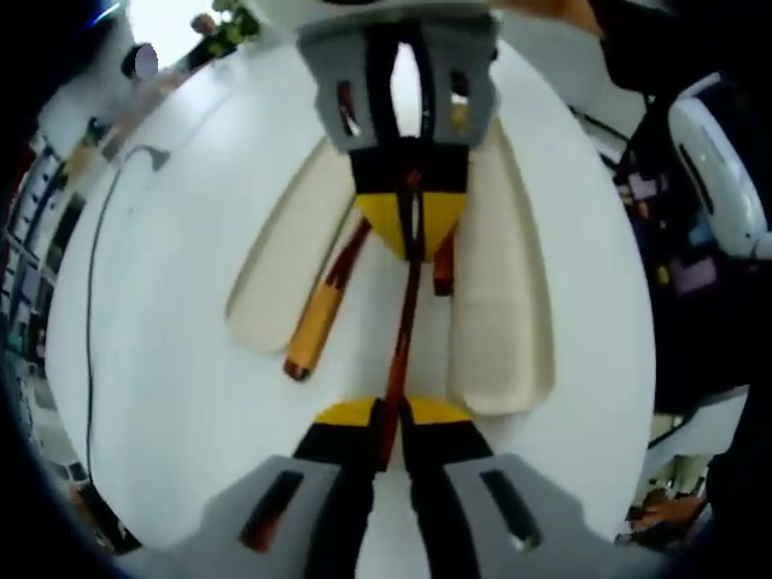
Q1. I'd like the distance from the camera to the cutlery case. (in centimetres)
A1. Around 15 centimetres.

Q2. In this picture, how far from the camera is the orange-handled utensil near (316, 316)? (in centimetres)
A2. Roughly 13 centimetres from the viewpoint.

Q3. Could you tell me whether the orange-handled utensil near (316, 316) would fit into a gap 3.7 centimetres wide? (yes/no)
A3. yes

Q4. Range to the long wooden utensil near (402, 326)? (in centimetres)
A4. Close to 13 centimetres.

